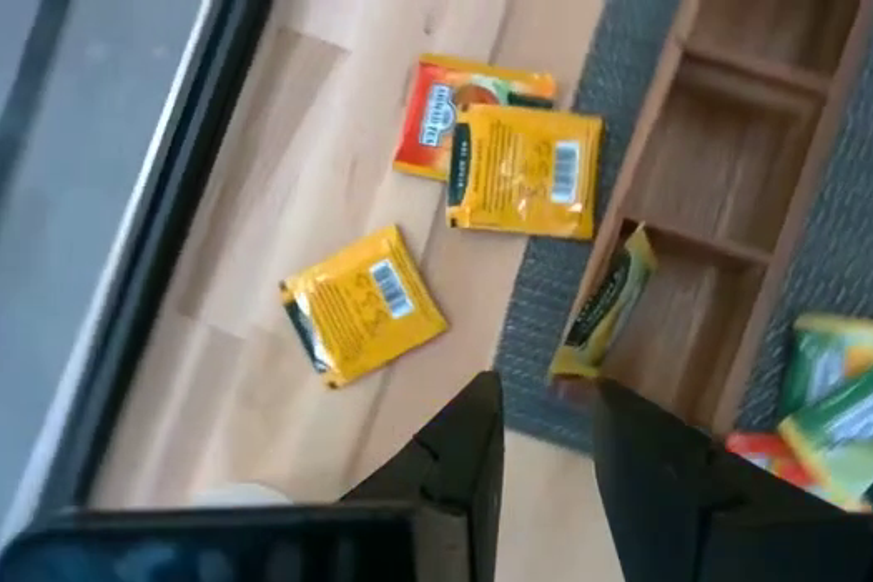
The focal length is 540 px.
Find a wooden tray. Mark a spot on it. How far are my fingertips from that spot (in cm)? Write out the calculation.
Where the fingertips would meet: at (553, 398), depth ≈ 11.0 cm
Wooden tray: at (729, 148), depth ≈ 26.4 cm
Ahead = object depth - fingertip depth = 26.4 - 11.0 = 15.4 cm
Right of the fingertips ≈ 10.1 cm
Down from the fingertips ≈ -9.6 cm
Total distance = √(ahead² + right² + down²) = √(15.4² + 10.1² + (-9.6)²) = 20.8 cm
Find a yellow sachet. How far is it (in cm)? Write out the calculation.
Position in the image: (360, 306)
Opposite edges: (301, 338), (419, 277)
Size in pixels = √((419 - 301)² + (338 - 277)²) = 133 px
Real size ≈ 7.4 cm
Depth = focal length × real size / size in pixels = 540 × 7.4 / 133 = 30.0 cm
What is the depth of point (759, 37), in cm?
27.1
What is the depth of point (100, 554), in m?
0.036
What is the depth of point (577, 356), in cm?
22.7
